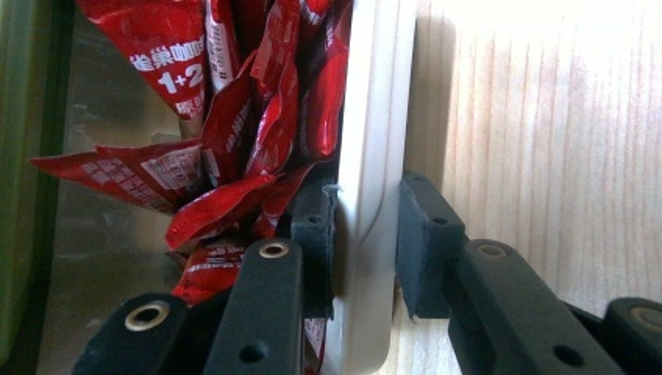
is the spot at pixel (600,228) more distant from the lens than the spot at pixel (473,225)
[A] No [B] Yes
A
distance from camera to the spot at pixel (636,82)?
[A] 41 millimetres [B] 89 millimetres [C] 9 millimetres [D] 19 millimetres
B
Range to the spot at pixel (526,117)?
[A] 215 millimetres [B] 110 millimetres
B
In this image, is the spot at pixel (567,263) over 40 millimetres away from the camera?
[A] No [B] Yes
B
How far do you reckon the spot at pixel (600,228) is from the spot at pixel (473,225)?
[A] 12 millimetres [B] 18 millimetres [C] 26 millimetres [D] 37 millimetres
D
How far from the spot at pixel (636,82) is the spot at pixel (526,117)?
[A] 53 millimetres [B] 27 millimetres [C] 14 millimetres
B
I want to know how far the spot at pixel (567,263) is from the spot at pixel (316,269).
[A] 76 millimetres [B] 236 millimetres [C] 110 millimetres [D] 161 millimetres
A
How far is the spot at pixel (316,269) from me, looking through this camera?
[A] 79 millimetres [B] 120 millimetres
A
